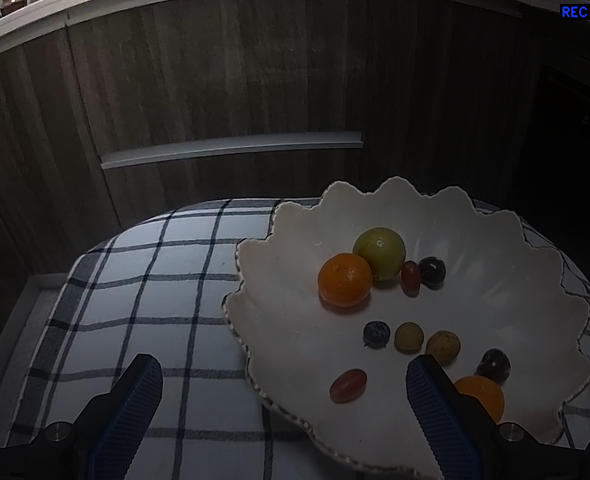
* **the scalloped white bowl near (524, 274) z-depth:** 0.278 meters
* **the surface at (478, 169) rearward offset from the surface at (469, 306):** 0.510 meters
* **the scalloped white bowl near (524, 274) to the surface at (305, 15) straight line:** 0.563 meters
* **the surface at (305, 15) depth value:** 0.576 meters
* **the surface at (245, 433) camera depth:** 0.222 meters
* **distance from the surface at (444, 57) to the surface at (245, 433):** 0.739 meters
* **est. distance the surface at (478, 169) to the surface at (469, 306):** 0.636 meters
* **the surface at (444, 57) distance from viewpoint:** 0.635 meters
